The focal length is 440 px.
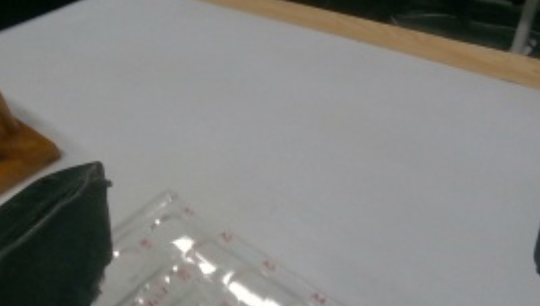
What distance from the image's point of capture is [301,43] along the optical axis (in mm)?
477

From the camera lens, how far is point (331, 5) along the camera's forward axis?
1613mm

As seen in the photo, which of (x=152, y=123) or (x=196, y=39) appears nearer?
(x=152, y=123)

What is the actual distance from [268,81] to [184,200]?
0.536ft

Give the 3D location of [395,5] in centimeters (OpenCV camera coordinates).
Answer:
(57.1, -67.1, 197.1)

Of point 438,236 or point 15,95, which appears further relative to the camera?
point 15,95

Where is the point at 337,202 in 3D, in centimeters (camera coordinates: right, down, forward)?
(4.5, 3.3, 29.2)

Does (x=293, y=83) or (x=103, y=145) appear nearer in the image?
(x=103, y=145)

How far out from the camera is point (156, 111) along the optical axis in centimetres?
39.2

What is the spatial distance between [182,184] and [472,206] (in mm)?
198

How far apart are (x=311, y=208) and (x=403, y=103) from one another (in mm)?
147

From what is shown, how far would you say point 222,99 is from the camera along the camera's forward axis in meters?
0.400

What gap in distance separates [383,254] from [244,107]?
0.187 metres

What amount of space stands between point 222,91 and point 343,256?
8.32 inches

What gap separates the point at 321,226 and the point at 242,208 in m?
0.054

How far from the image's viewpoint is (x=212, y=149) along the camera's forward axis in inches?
13.57

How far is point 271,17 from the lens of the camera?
0.576m

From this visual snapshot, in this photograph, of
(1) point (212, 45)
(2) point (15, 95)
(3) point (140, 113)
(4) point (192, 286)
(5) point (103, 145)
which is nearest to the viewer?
(4) point (192, 286)

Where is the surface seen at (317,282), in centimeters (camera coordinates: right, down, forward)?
(2.7, 7.3, 24.6)

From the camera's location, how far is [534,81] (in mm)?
423

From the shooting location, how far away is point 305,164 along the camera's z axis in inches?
12.77

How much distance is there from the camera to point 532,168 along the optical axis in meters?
0.303

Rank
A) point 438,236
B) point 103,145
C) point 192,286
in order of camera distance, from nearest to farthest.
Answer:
point 192,286
point 438,236
point 103,145
